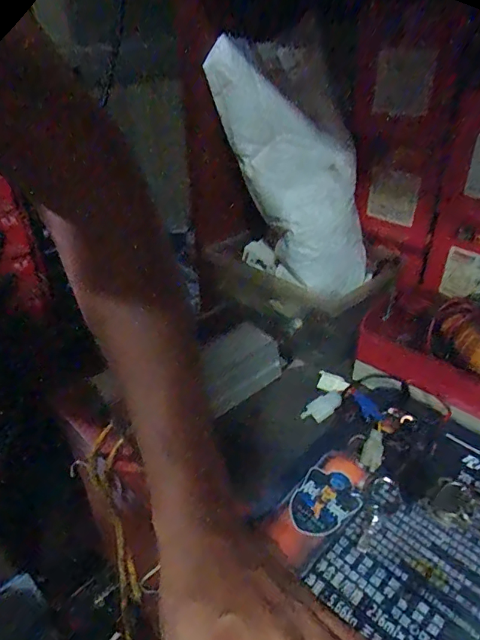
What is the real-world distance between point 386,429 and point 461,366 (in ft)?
0.254

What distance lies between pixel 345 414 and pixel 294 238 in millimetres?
162

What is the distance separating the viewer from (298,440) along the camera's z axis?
379 millimetres

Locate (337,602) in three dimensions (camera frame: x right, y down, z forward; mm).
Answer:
(60, 174, 284)

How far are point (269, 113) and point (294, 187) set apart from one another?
0.074m

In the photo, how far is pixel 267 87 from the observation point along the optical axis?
43.5 cm

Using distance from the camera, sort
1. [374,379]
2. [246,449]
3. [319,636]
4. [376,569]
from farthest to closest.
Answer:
[374,379]
[246,449]
[376,569]
[319,636]

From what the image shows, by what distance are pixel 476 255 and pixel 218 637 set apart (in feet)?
1.221

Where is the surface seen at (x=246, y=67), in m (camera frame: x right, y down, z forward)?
(0.006, -0.229, 0.419)

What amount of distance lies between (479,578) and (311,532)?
0.104 m

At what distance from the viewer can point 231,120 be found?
43.8 cm

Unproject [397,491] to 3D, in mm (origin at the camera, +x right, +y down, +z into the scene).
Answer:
(112, 122, 329)

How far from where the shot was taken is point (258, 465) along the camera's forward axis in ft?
1.197

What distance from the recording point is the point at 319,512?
330 mm

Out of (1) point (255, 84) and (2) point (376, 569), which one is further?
(1) point (255, 84)

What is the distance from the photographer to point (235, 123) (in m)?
0.438

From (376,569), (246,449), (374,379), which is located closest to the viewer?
(376,569)

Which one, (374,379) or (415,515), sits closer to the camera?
(415,515)

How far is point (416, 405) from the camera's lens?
387mm

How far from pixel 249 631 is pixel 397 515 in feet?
0.440

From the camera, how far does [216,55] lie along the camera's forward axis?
416 millimetres

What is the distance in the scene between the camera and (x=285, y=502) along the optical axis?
340 millimetres

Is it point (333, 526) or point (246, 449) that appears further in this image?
point (246, 449)
